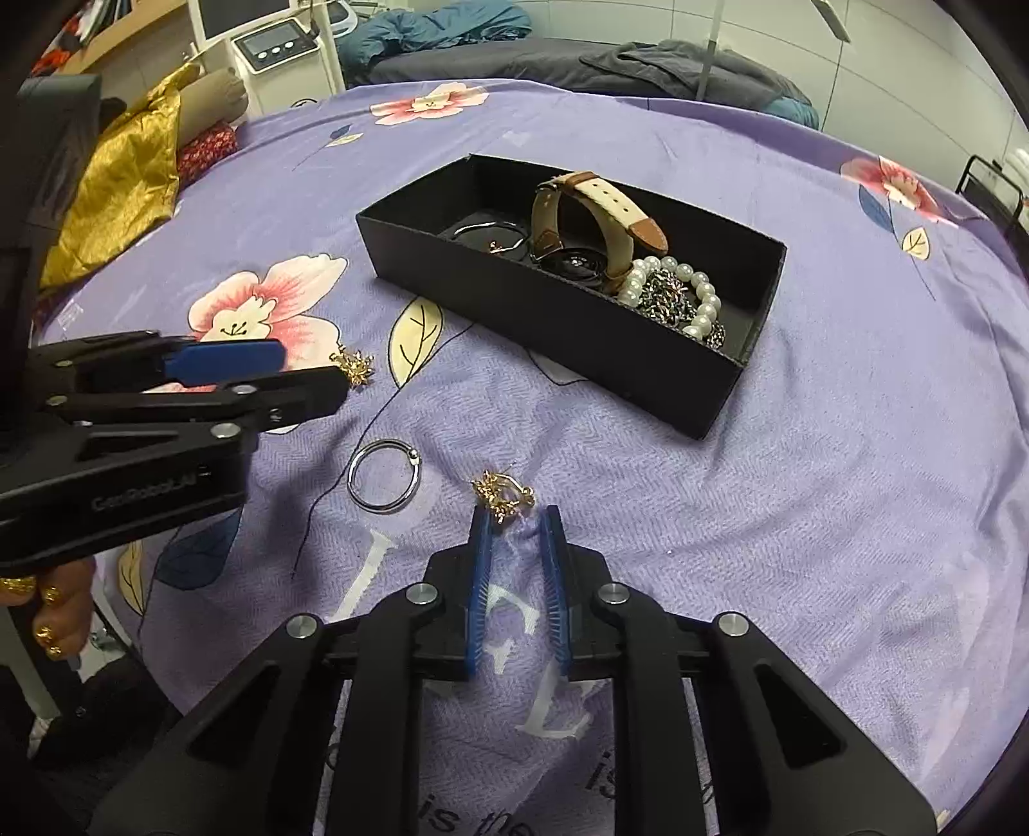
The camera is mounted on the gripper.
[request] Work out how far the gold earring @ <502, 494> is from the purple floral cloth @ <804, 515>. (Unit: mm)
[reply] 108 mm
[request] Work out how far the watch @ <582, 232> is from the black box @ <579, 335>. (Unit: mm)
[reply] 103 mm
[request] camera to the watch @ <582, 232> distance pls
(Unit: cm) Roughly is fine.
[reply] 21 cm
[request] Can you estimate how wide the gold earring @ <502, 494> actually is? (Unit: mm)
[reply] 14 mm
